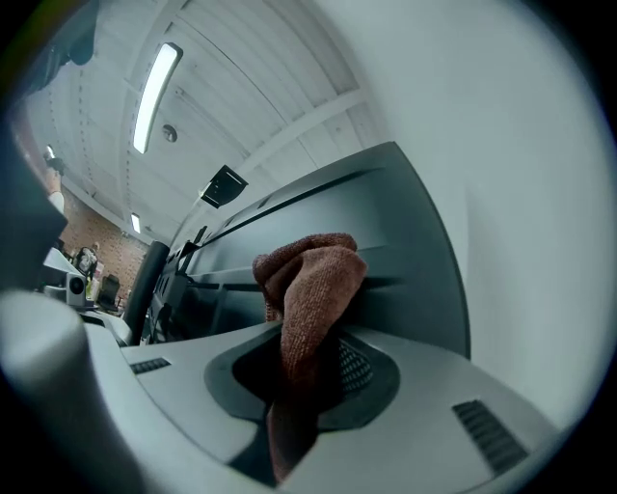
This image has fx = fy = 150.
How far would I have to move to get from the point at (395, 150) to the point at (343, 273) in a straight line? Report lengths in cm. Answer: 22.5
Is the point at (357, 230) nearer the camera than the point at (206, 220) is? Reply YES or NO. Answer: YES.
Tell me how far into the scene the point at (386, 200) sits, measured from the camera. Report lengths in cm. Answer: 13.7
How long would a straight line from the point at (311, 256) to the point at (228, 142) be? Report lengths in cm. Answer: 186.3
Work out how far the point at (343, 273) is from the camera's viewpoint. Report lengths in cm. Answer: 8.8
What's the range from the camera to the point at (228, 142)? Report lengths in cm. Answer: 127.6
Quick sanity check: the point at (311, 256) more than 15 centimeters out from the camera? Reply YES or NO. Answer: NO.
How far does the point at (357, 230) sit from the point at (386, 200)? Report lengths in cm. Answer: 4.6
